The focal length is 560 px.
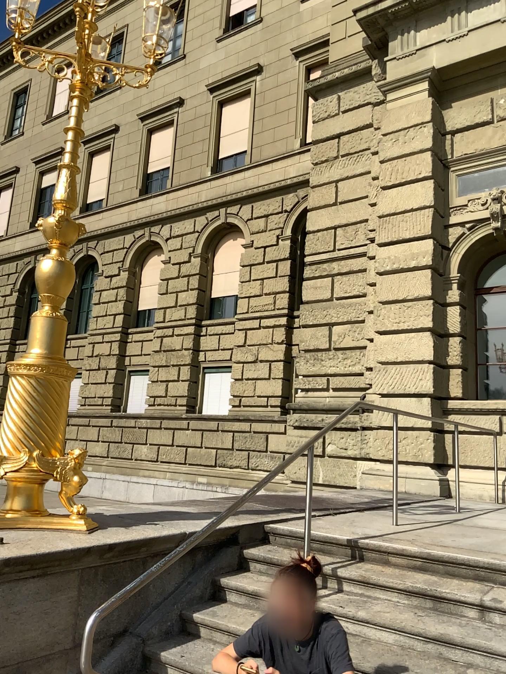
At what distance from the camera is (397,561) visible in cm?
371

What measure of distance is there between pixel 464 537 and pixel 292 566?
236cm

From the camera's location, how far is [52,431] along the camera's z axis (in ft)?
11.4

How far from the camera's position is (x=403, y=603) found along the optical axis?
3238mm

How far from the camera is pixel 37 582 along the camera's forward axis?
2846 millimetres

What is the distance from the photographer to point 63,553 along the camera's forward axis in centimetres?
294

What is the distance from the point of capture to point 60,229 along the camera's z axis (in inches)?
145

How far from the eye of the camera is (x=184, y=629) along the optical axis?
346 centimetres

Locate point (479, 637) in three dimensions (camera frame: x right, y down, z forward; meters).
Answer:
(1.16, 1.57, 2.86)

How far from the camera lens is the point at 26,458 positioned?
11.0ft

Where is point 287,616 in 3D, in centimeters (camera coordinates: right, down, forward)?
(14, 117, 229)

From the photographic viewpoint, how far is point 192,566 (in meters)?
3.80

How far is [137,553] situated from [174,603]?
40 cm

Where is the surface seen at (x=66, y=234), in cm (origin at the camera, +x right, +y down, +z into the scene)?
(-121, -62, 366)
